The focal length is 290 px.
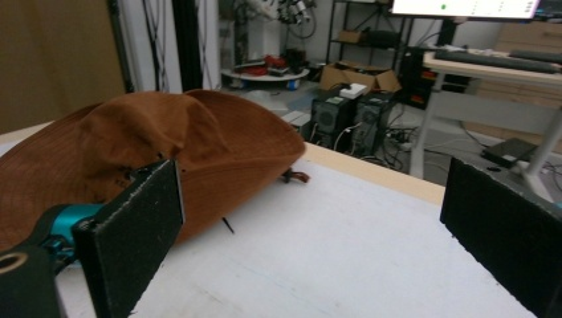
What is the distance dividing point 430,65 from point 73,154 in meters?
1.273

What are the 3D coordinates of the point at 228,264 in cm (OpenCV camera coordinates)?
(-4.7, 9.6, 26.1)

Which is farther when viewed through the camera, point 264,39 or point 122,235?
point 264,39

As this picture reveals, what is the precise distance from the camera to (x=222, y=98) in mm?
481

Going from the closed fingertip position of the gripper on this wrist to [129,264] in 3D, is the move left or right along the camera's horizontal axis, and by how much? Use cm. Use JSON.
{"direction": "left", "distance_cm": 4.3}

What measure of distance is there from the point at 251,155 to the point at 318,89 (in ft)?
9.221

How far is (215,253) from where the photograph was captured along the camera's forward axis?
27.1 centimetres

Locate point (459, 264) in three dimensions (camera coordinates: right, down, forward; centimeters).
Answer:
(17.2, 10.2, 27.5)

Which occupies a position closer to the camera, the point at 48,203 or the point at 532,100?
the point at 48,203

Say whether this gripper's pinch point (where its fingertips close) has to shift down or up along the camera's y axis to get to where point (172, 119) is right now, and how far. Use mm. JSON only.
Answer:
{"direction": "up", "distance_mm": 49}

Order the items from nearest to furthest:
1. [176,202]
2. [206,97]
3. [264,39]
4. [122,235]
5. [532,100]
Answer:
[122,235] < [176,202] < [206,97] < [532,100] < [264,39]

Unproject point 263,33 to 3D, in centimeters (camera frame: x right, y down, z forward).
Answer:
(-18.2, -127.5, 293.7)

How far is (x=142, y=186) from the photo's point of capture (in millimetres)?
70

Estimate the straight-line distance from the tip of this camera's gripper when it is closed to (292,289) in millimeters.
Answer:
166

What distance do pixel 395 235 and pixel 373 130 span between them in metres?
1.484

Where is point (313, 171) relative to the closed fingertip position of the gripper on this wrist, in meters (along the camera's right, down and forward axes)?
(0.037, 0.012, 0.294)

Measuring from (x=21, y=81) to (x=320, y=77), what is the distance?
2.590m

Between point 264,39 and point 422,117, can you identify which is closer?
point 422,117

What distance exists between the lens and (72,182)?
0.342 metres

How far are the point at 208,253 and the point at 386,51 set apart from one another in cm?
321.8

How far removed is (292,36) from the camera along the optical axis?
3.448 meters

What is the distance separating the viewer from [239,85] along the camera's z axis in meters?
2.967

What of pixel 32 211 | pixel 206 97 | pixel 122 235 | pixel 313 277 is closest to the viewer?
pixel 122 235

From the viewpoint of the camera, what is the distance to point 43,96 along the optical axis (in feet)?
5.044

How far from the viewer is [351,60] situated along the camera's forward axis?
326.1cm

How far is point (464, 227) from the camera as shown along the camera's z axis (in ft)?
0.280

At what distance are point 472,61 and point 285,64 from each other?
6.667 ft
